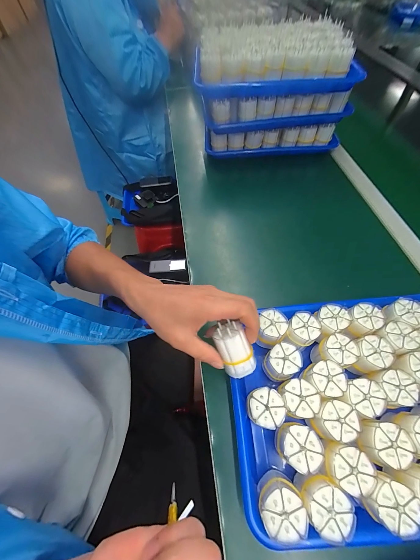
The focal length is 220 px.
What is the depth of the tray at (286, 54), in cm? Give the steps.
Opposite edges: (199, 53), (355, 48)
Physical size ≈ 33.0 cm
Apparent size = √((355 − 199)² + (53 − 48)²) = 156 px
Distance = focal length × physical size ÷ apparent size = 220 × 33.0 ÷ 156 = 46.5 cm
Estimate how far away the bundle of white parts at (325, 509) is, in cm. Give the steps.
Opposite edges: (314, 475), (343, 544)
Physical size ≈ 7.4 cm
Apparent size = √((343 − 314)² + (544 − 475)²) = 75 px
Distance = focal length × physical size ÷ apparent size = 220 × 7.4 ÷ 75 = 21.7 cm
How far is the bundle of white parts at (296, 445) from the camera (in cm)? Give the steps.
Opposite edges: (299, 423), (299, 474)
Physical size ≈ 5.5 cm
Apparent size = 474 − 423 = 51 px
Distance = focal length × physical size ÷ apparent size = 220 × 5.5 ÷ 51 = 23.7 cm
